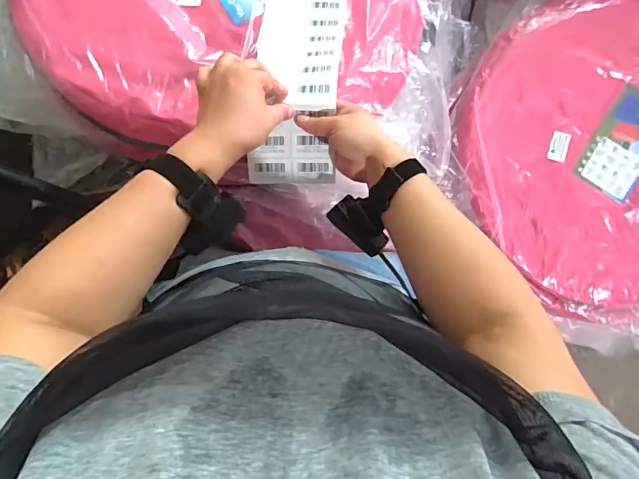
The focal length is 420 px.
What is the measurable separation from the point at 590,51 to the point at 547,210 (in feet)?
0.915

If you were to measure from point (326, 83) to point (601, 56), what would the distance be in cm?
54.8

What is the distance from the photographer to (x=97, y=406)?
0.210 m

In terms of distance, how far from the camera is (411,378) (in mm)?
237

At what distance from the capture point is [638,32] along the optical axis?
2.289 feet

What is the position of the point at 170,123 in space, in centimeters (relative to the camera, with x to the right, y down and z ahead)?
(-17.1, -13.5, 47.3)

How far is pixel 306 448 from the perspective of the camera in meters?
0.206

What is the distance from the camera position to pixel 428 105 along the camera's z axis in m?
0.559

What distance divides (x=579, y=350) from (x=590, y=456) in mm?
1569

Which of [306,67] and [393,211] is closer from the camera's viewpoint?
[393,211]

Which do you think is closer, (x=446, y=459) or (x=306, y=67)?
(x=446, y=459)

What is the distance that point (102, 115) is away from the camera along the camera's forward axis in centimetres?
47.1

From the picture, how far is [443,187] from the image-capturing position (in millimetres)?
718

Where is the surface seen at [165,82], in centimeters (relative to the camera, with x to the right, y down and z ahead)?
(-18.1, -18.6, 48.0)

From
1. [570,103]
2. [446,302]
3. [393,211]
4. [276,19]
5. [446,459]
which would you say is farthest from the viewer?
[570,103]

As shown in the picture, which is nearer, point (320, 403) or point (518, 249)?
point (320, 403)

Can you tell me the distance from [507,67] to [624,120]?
0.733 feet

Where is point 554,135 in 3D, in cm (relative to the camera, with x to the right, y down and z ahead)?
(40.9, -18.4, 72.3)

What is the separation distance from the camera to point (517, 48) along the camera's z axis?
69.7cm

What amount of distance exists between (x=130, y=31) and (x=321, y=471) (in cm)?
52.2

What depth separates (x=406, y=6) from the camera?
558mm

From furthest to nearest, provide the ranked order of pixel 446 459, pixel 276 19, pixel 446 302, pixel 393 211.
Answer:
pixel 276 19, pixel 393 211, pixel 446 302, pixel 446 459

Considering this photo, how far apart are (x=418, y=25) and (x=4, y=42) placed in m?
0.521
